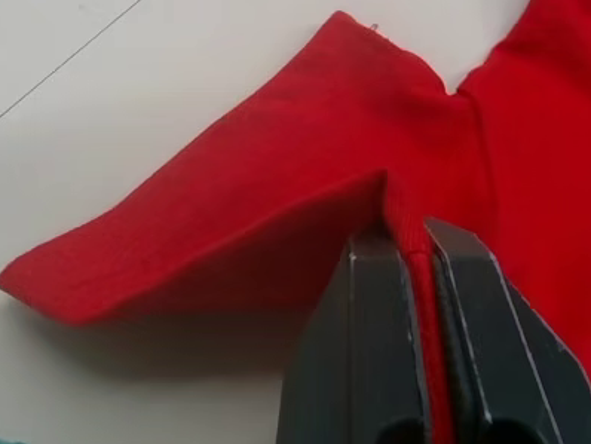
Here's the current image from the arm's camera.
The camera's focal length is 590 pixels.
Input: How far does the point at (557,70) lie from the point of view of this shot? Use centimetres. Round it. Don't use digits.
Output: Seventeen centimetres.
Input: depth check: the point at (392,242) vs the point at (524,49), which is farther
Output: The point at (524,49).
Input: The point at (419,223) or the point at (584,36): which one is nearer the camera?
Output: The point at (419,223).
Input: Let me check the distance from the point at (419,223) to the point at (308,199). Use centimetres. Round it. Don't use digits.
Output: Two centimetres.
Input: What's the distance from my viewpoint to the point at (308,199)? Use centimetres. Round it. Don't use digits.
Output: Nine centimetres.
Input: Measure the point at (524,49) to the point at (510,118), straight line. Use centimetres. Round it. Don't use digits.
Output: Three centimetres.
Input: Please tell me the depth of the point at (510,118) as seen from the camera. Use centimetres. Round it. Don't use digits.
Output: Fifteen centimetres.
Input: Checking: how far is the point at (392,242) from the point at (584,36)? Use centimetres. Round it. Don't use digits.
Output: Thirteen centimetres.
